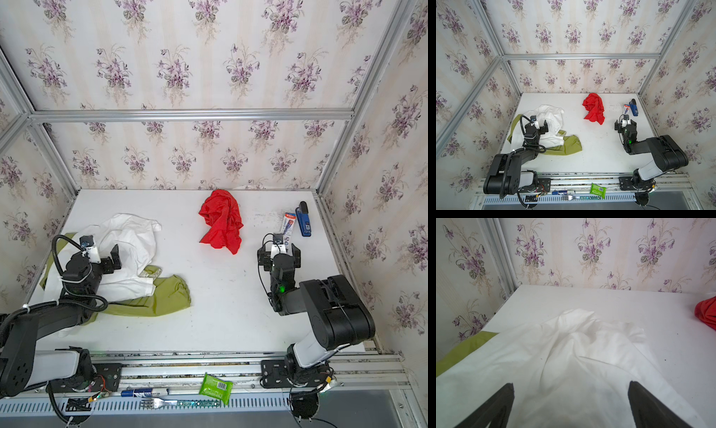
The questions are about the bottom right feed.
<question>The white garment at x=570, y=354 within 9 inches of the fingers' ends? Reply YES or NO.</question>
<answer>YES</answer>
